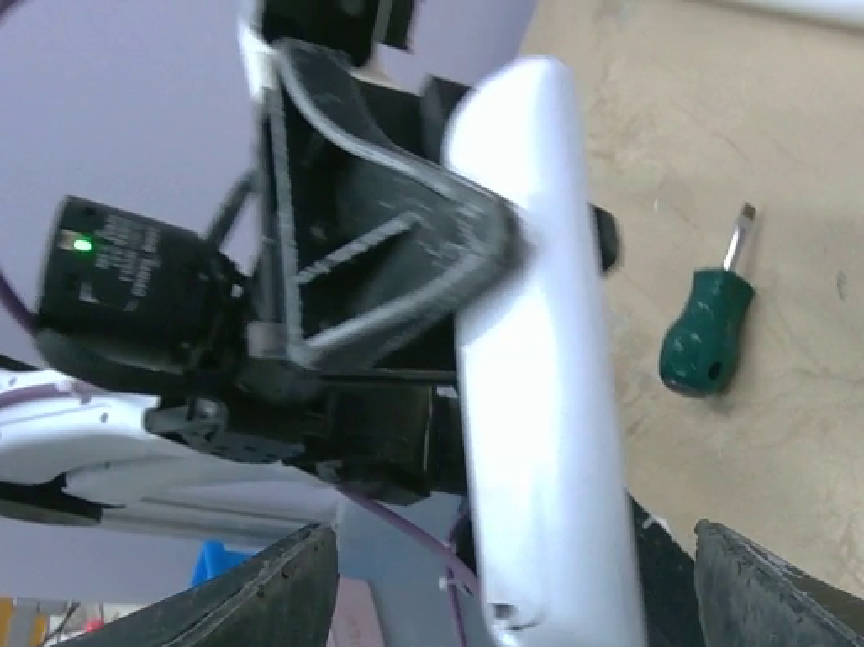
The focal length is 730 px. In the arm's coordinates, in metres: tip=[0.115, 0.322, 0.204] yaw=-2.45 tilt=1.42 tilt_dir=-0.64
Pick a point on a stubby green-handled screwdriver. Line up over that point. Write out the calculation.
Stubby green-handled screwdriver: at (703, 335)
Going straight down, the gripper lands at: (535, 546)
Offset right in the image ≈ -0.069 m, after correcting for the viewing angle (in raw pixels, the point is right of the landing spot)
Offset up in the image ≈ 0.139 m
Image right, in the arm's axes = (cos(yaw), sin(yaw)) = (cos(-2.45), sin(-2.45)) = (-0.770, -0.638)
Image up, in the arm's axes = (-sin(yaw), cos(yaw)) = (0.638, -0.770)
Move = offset right * image right + offset up * image up = -0.069 * (-0.770, -0.638) + 0.139 * (0.638, -0.770) = (0.142, -0.063) m
New position = tip + move = (0.115, 0.322) + (0.142, -0.063) = (0.257, 0.259) m
Distance to move = sqrt(0.142^2 + (-0.063)^2) = 0.155 m
Lined up already (within 0.02 m)? 0.155 >= 0.02, so no
